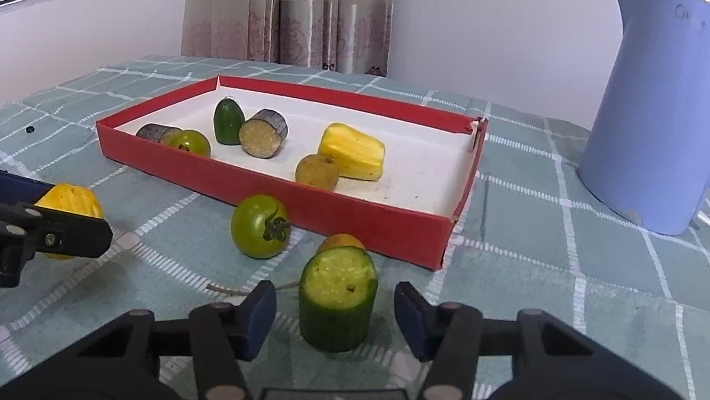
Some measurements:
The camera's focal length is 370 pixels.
**Question:** Horizontally in the photo, is the path from the tray near (x=402, y=216) to the blue kettle to the right or to the left?
**Answer:** right

**Question:** Would you say the yellow fruit near (x=358, y=153) is wider than 0.02 m?
**Answer:** yes

**Question:** In the wrist camera image, does the blue kettle need to be moved right or left to be at the yellow fruit near (x=358, y=153)?
**Answer:** left

**Question:** Relative to the photo, should the tray near (x=402, y=216) be pushed down or up so it arrives at the yellow fruit near (x=358, y=153)?
**Answer:** up

